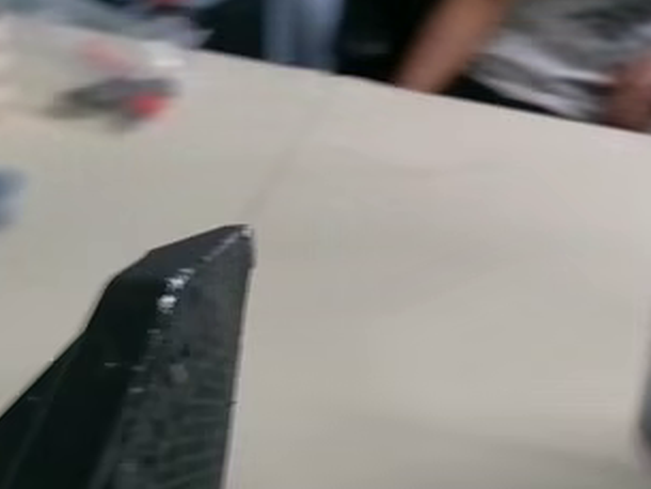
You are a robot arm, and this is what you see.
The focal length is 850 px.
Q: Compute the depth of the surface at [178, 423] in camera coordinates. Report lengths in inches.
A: 2.9 in
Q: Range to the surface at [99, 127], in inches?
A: 25.2 in
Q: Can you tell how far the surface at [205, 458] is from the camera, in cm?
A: 8.1 cm
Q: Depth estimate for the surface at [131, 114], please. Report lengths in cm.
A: 65.4 cm
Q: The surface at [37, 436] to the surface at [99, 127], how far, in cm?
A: 60.1 cm
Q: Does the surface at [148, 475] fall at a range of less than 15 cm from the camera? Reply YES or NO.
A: YES
